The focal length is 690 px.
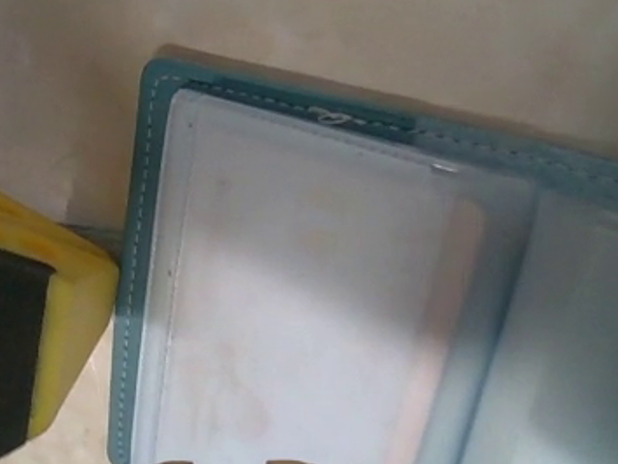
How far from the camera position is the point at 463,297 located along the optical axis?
117 millimetres

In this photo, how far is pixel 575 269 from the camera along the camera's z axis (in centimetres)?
10.8

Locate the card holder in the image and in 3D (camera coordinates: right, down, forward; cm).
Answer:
[332, 297], at (0.4, 1.2, 12.7)

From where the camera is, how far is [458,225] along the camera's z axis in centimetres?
11.4

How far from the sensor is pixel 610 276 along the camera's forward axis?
106mm

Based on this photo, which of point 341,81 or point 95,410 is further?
point 95,410

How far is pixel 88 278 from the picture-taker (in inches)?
5.07

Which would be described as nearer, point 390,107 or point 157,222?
point 390,107

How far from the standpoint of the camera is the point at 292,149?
124mm

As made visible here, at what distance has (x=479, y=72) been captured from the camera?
0.380 ft

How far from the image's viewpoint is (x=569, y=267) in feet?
0.356

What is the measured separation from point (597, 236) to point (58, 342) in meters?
0.091

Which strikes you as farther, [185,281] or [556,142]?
[185,281]

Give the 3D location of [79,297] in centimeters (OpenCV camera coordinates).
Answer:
(-4.3, 1.2, 12.4)

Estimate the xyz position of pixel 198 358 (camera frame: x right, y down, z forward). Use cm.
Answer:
(-2.4, 2.7, 14.5)

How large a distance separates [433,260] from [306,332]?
29 millimetres

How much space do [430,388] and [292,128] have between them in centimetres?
5.2

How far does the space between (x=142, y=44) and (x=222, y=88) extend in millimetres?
24
